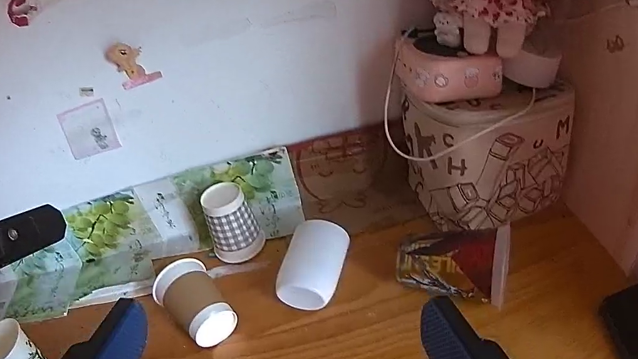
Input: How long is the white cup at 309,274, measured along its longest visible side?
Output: roughly 10.1 cm
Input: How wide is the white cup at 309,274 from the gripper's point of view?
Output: roughly 6.2 cm
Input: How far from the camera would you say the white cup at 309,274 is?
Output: roughly 38.5 cm
